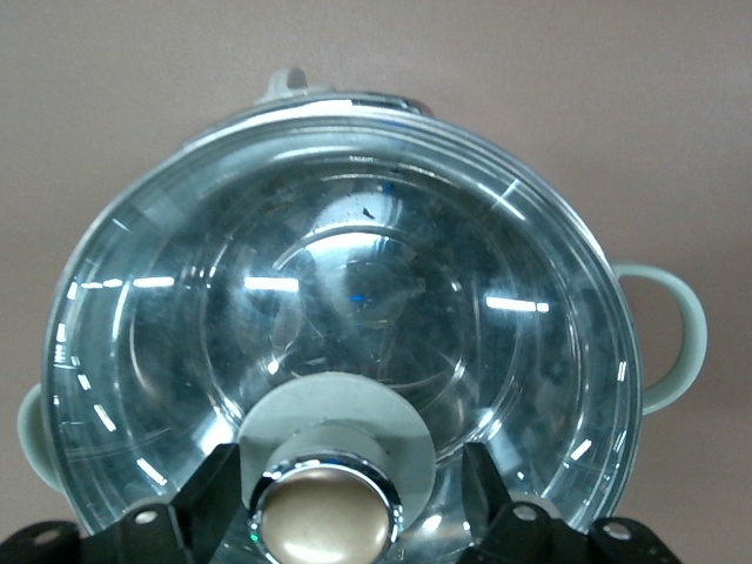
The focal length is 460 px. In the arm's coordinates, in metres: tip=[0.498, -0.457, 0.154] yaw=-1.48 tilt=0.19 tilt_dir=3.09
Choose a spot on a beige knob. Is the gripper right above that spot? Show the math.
Beige knob: pixel (326, 522)
Where the gripper would land: (351, 459)
Offset right in the image ~ -0.005 m
Offset up in the image ~ 0.004 m
Image right, in the arm's axes = (cos(yaw), sin(yaw)) = (cos(-1.48), sin(-1.48)) = (0.091, -0.996)
Image up, in the arm's axes = (-sin(yaw), cos(yaw)) = (0.996, 0.091)
Move = offset right * image right + offset up * image up = -0.005 * (0.091, -0.996) + 0.004 * (0.996, 0.091) = (0.004, 0.005) m
New position = tip + move = (0.498, -0.457) + (0.004, 0.005) = (0.502, -0.452) m
Length of the move = sqrt(0.004**2 + 0.005**2) = 0.006 m
Lined up (within 0.02 m)? 0.006 < 0.02, so yes
